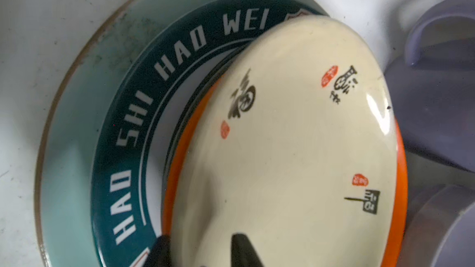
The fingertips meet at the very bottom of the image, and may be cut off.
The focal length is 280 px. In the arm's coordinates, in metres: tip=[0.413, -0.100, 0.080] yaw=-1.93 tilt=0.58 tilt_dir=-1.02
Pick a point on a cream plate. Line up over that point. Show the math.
Cream plate: pixel (281, 176)
Where the gripper would land: (203, 253)
Error right in the picture ≈ 0.046 m
Error up in the picture ≈ 0.015 m
Picture right, in the arm's axes = (cos(yaw), sin(yaw)) = (cos(-1.93), sin(-1.93)) = (-0.352, -0.936)
Picture up, in the arm's axes = (-sin(yaw), cos(yaw)) = (0.936, -0.352)
Move = error right × picture right + error up × picture up = 0.046 × (-0.352, -0.936) + 0.015 × (0.936, -0.352) = (-0.002, -0.048) m
Goal = tip + move = (0.413, -0.100) + (-0.002, -0.048) = (0.411, -0.148) m
Length of the move = √((-0.002)² + (-0.048)²) = 0.048 m
Lined up already (within 0.02 m)? 0.048 ≥ 0.02, so no
